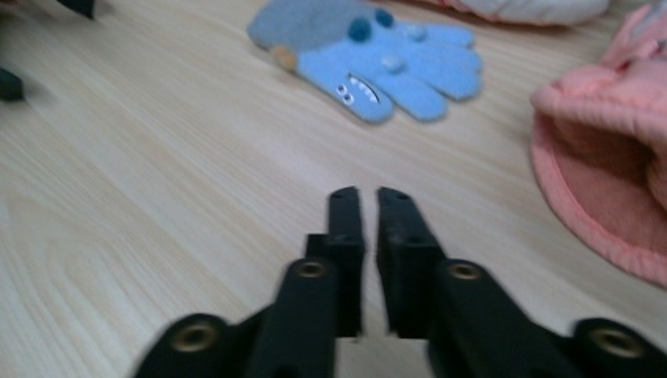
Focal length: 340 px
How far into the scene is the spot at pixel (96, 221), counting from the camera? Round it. 16cm.
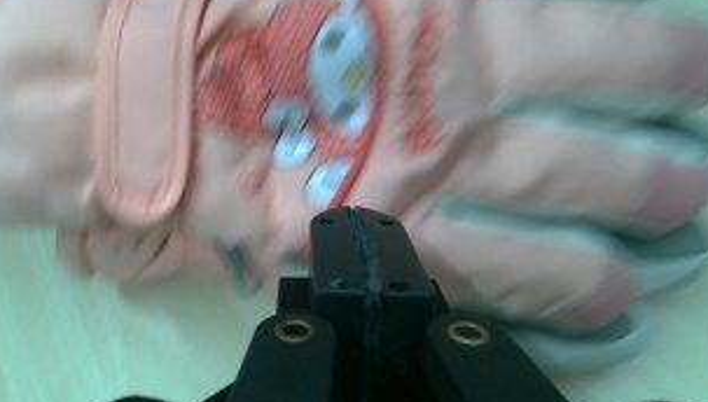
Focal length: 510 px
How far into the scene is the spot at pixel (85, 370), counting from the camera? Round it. 18cm.
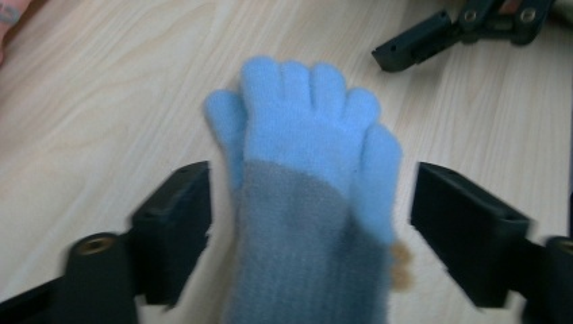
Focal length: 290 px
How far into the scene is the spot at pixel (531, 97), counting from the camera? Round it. 19cm.
